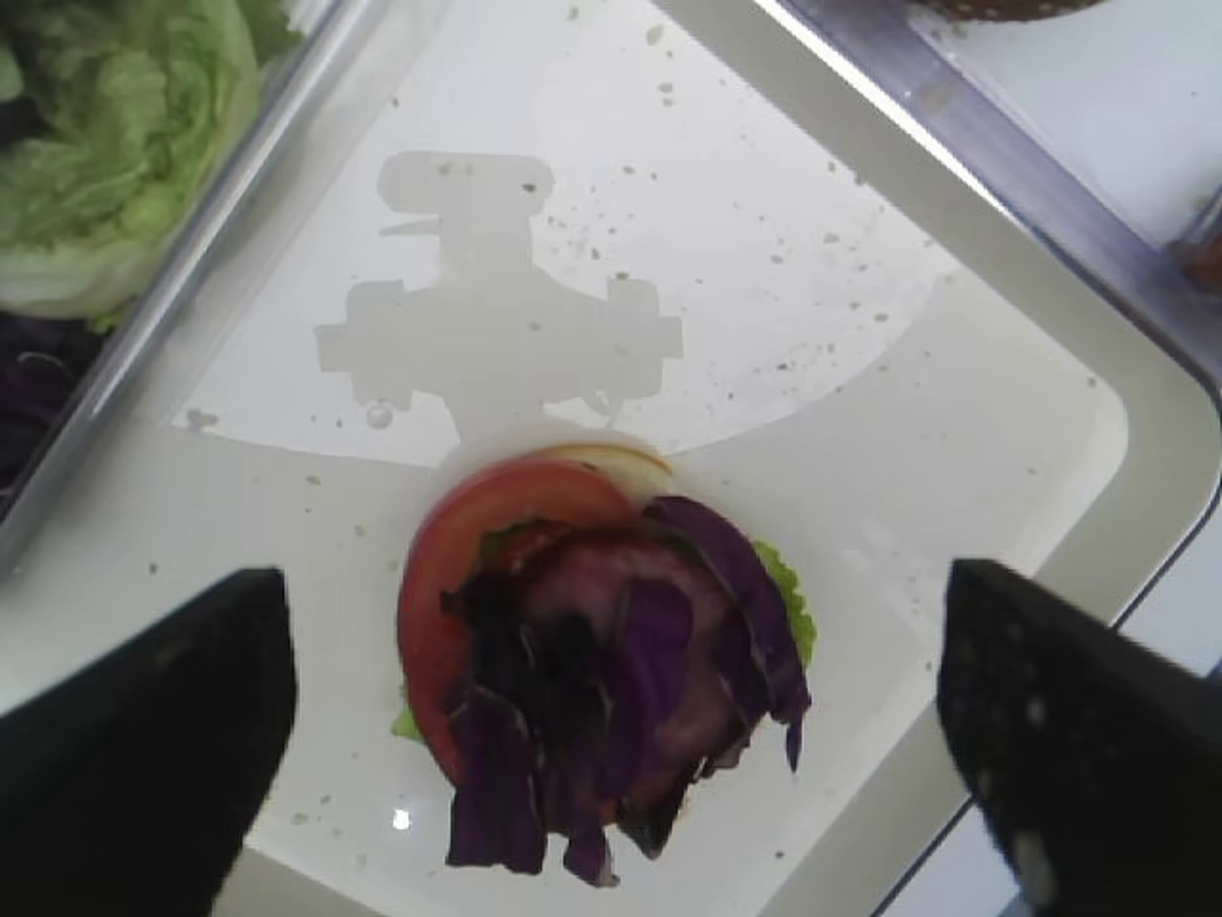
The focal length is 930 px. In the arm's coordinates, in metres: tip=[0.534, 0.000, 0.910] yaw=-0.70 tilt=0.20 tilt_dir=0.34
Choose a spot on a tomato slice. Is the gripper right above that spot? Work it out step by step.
Tomato slice: pixel (548, 488)
Going straight down, the gripper lands at: (568, 445)
Error right in the picture: about -0.006 m
Error up in the picture: about -0.007 m
Picture right, in the arm's axes = (cos(yaw), sin(yaw)) = (cos(-0.70), sin(-0.70)) = (0.765, -0.644)
Picture up, in the arm's axes = (-sin(yaw), cos(yaw)) = (0.644, 0.765)
Move = error right * picture right + error up * picture up = -0.006 * (0.765, -0.644) + (-0.007) * (0.644, 0.765) = (-0.009, -0.001) m
Goal = tip + move = (0.534, 0.000) + (-0.009, -0.001) = (0.525, -0.001) m
Distance to move = sqrt((-0.009)^2 + (-0.001)^2) = 0.009 m
Lined up (within 0.02 m)? 0.009 < 0.02, so yes
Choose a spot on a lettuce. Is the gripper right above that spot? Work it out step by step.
Lettuce: pixel (142, 86)
Going straight down, the gripper lands at: (568, 445)
Error right in the picture: about -0.086 m
Error up in the picture: about 0.078 m
Picture right, in the arm's axes = (cos(yaw), sin(yaw)) = (cos(-0.70), sin(-0.70)) = (0.765, -0.644)
Picture up, in the arm's axes = (-sin(yaw), cos(yaw)) = (0.644, 0.765)
Move = error right * picture right + error up * picture up = -0.086 * (0.765, -0.644) + 0.078 * (0.644, 0.765) = (-0.016, 0.115) m
Goal = tip + move = (0.534, 0.000) + (-0.016, 0.115) = (0.518, 0.115) m
Distance to move = sqrt((-0.016)^2 + 0.115^2) = 0.116 m
Lined up (within 0.02 m)? 0.116 >= 0.02, so no
